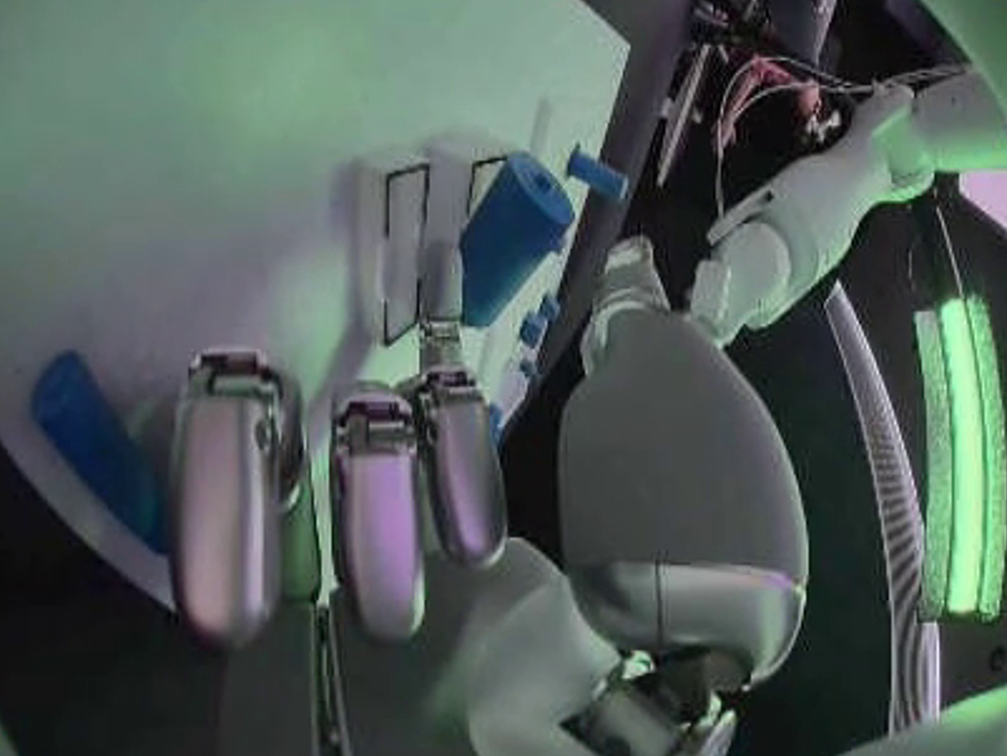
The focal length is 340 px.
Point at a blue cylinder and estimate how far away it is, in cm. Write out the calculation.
Location: (511, 239)
Edges: (469, 224), (541, 265)
Size in the image = sqrt((541 - 469)^2 + (265 - 224)^2) = 83 px
True size ≈ 3.1 cm
Depth = focal length * true size / size in the image = 340 * 3.1 / 83 = 12.7 cm
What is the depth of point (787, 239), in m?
0.292
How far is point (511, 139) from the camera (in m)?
0.155
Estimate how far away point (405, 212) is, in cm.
10.1
